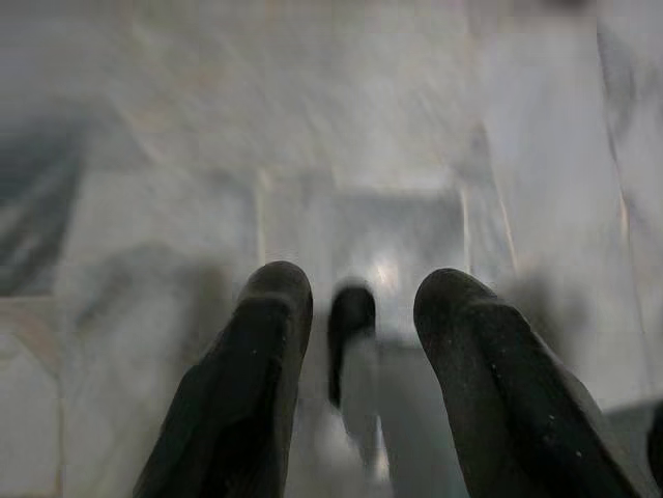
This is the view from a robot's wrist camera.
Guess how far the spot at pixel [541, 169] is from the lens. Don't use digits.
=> sixty-six centimetres
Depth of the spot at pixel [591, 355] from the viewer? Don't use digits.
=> sixty-five centimetres
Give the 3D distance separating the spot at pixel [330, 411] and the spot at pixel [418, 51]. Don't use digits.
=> fifty-six centimetres
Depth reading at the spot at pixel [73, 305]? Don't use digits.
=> sixty centimetres
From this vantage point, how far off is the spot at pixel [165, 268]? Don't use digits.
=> sixty-two centimetres
